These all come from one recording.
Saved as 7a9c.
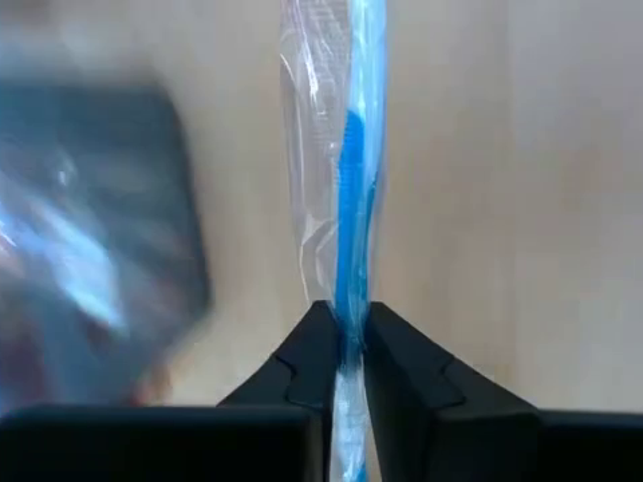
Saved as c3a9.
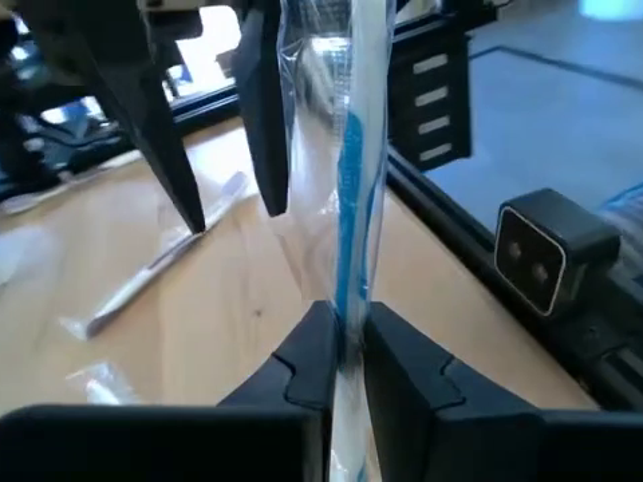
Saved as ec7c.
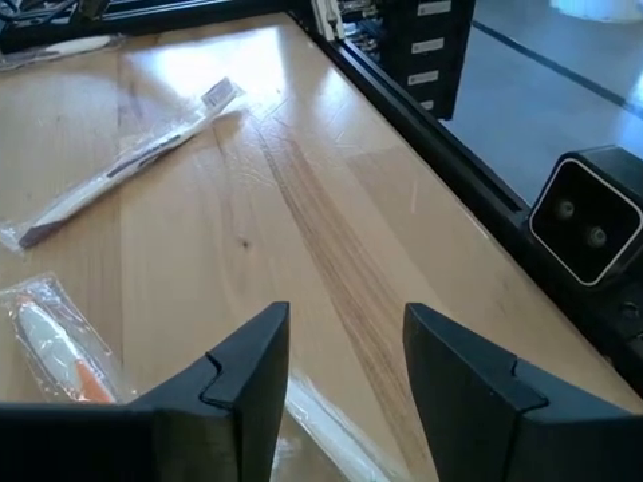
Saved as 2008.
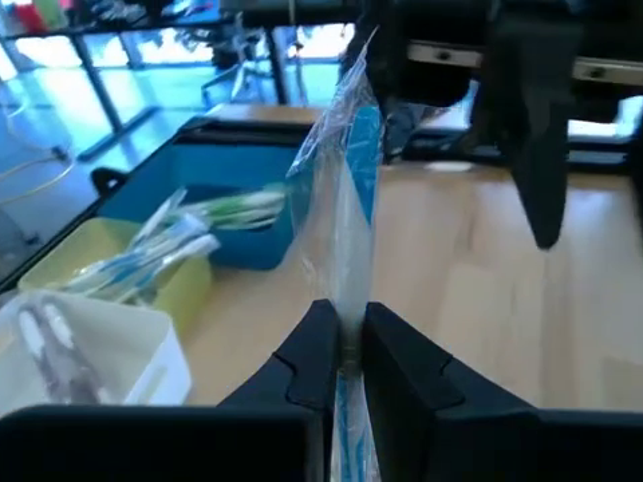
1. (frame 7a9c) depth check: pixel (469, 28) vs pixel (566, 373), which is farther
pixel (566, 373)
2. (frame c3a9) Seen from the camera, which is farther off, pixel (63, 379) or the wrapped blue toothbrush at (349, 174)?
pixel (63, 379)
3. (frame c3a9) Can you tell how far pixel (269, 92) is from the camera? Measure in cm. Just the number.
14.8
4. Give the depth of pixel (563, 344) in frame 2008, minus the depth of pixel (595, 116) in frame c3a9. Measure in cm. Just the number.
-146.5
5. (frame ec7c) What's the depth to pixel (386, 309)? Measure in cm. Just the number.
19.7
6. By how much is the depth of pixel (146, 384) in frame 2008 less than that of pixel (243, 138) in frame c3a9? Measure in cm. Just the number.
15.2
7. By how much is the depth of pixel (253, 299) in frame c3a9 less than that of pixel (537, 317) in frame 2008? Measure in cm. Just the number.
14.2
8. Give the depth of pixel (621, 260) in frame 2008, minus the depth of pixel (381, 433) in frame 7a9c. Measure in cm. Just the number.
38.7
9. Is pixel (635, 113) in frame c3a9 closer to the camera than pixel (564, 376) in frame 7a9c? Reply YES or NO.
NO.
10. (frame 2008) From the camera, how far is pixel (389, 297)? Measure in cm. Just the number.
46.7
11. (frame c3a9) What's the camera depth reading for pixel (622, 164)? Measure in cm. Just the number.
157.9
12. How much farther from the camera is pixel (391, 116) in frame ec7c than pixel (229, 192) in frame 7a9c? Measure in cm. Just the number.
15.0
